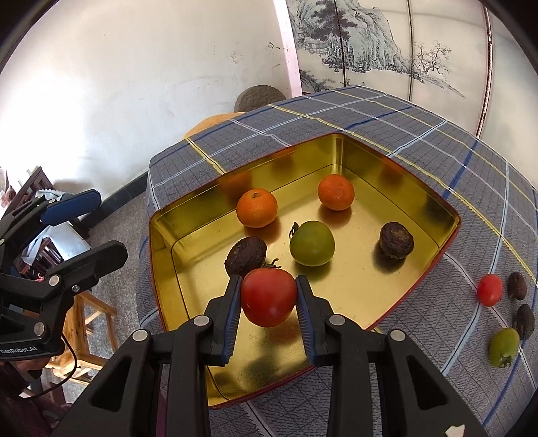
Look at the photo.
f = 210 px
check: width of the green tomato at [312, 240] < 0.09 m? Answer yes or no. Yes.
What's the as-the-crow-flies distance from the round red tomato at [269, 288] to the green tomato at [312, 240] (meters)? Just the number. 0.066
please estimate depth for the gold tin tray
I need it in meters. Just the number. 0.221
